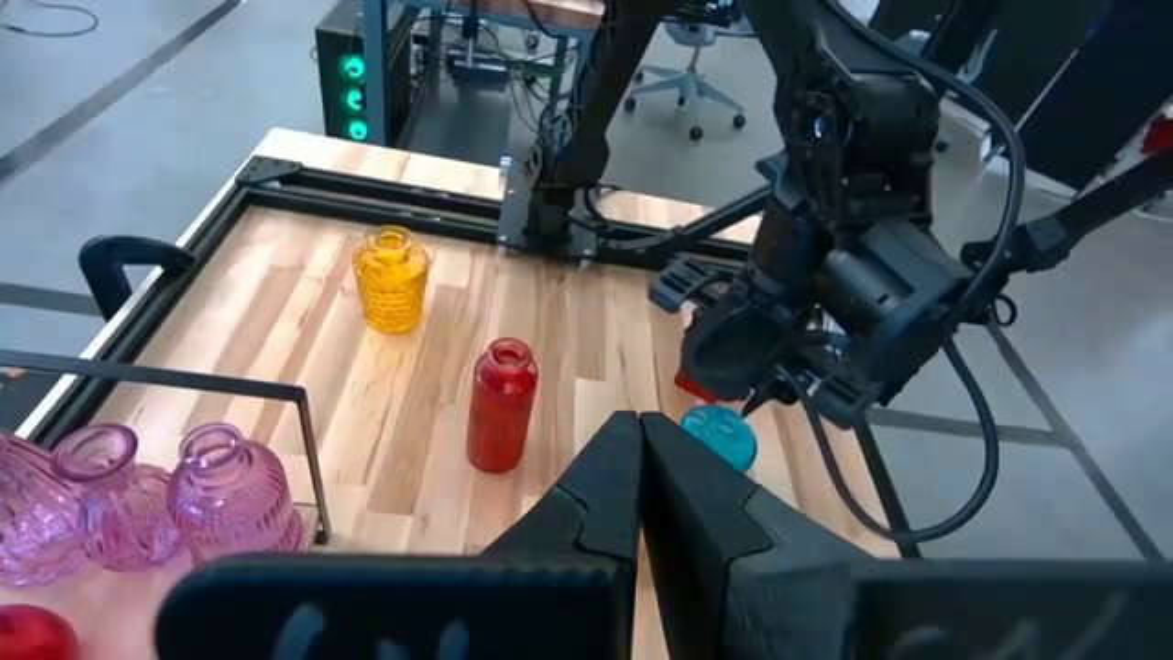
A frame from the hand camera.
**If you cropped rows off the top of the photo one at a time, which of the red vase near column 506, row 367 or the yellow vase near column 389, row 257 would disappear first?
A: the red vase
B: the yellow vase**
B

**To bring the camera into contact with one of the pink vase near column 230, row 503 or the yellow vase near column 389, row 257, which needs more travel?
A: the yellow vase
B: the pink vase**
A

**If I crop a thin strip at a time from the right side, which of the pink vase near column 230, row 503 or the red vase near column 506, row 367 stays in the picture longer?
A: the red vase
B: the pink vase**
B

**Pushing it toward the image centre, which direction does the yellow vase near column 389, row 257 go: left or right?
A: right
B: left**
A

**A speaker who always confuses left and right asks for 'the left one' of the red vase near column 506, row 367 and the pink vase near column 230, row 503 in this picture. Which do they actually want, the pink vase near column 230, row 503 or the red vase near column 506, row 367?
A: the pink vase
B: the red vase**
B

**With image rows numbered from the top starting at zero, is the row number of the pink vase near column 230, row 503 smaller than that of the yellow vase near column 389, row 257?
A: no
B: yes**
A

